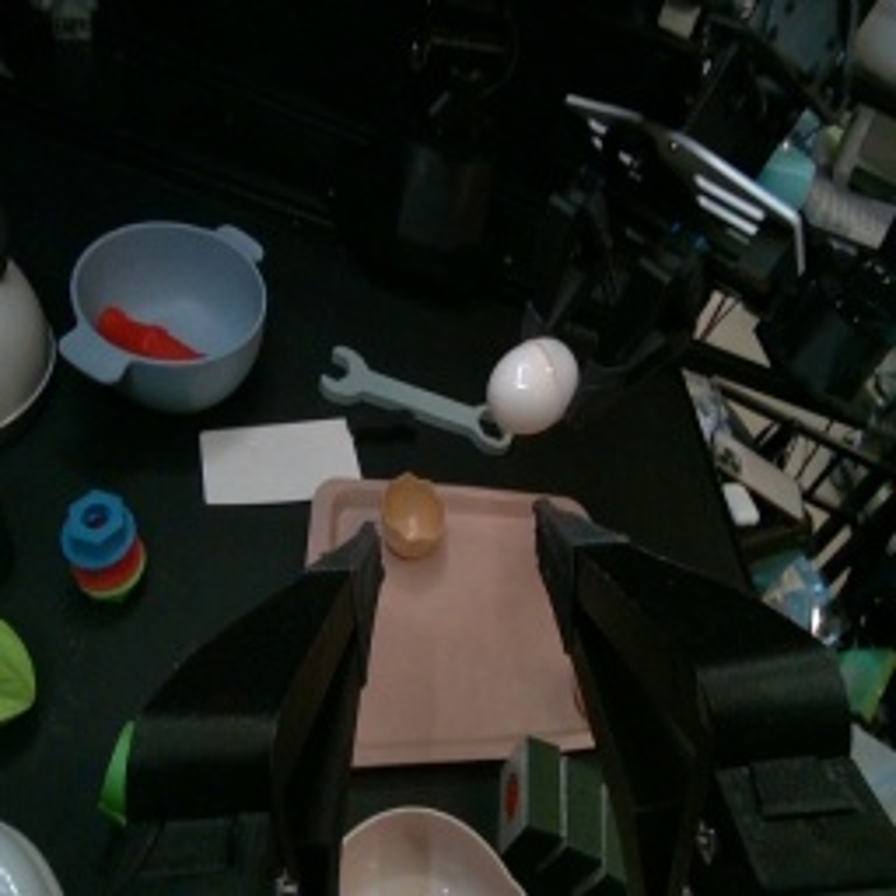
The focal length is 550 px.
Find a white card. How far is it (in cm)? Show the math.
Position in the image: (281, 463)
Edges: (205, 470), (354, 456)
Size in pixels = sqrt((354 - 205)^2 + (470 - 456)^2) = 150 px
True size: about 10.0 cm
Depth = focal length * true size / size in pixels = 550 * 10.0 / 150 = 36.7 cm
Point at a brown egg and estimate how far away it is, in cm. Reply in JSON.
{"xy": [407, 519], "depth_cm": 35.3}
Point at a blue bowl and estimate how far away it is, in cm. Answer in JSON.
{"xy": [166, 299], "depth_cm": 39.8}
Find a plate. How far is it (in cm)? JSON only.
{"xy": [439, 649], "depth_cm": 33.9}
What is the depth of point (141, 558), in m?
0.298
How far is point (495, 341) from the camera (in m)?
0.530
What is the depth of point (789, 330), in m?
0.682
